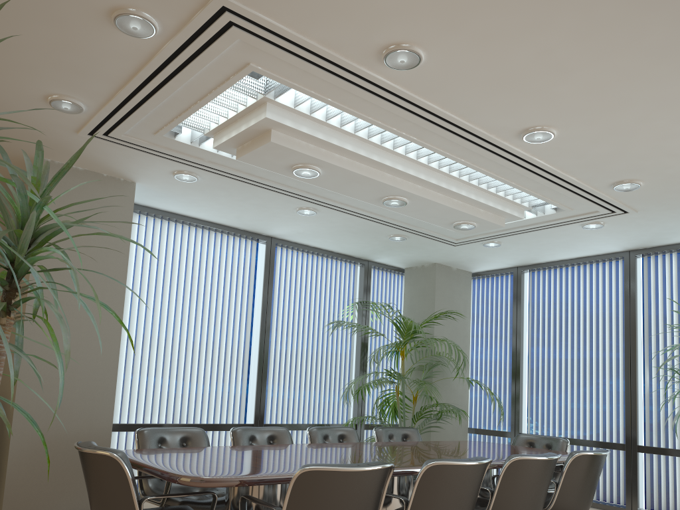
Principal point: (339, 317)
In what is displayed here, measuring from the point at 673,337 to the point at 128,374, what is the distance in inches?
235

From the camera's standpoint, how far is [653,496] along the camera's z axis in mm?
6563

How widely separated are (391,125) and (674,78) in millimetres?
1677

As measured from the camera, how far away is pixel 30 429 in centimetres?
475

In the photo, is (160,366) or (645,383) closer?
(160,366)

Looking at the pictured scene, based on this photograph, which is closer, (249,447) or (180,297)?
(249,447)

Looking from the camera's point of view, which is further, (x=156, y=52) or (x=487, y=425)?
(x=487, y=425)

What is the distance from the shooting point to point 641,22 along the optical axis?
2.79 meters

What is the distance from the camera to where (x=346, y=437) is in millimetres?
5946

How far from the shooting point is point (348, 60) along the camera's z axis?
10.6 ft

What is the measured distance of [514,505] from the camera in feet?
13.2

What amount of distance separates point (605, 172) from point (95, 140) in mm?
3968

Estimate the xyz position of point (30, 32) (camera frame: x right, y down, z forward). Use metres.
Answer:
(-1.65, -1.52, 3.12)

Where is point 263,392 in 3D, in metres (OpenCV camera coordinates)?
(-0.91, 0.90, 6.95)

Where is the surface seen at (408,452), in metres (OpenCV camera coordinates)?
(0.56, 1.11, 4.81)

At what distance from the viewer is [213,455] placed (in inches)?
155

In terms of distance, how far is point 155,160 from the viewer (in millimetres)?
4856

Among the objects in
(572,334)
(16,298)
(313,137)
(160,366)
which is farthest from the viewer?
(572,334)

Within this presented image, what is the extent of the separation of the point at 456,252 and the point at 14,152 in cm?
495

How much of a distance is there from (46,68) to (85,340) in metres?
2.35

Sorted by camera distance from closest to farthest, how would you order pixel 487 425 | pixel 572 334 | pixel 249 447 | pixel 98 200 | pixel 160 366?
pixel 249 447
pixel 98 200
pixel 160 366
pixel 572 334
pixel 487 425

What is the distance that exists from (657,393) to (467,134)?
434 centimetres

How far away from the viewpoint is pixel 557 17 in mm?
2778
